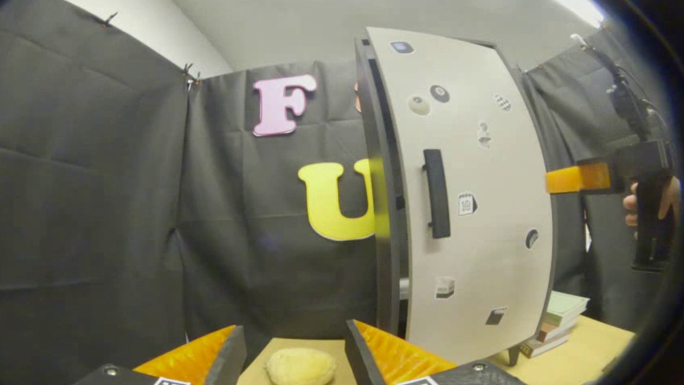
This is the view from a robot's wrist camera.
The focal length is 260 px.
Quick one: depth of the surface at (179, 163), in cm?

95.6

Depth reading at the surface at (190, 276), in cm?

85.5

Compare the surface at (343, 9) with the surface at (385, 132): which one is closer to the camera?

surface at (385, 132)

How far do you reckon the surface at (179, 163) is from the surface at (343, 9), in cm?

200.3

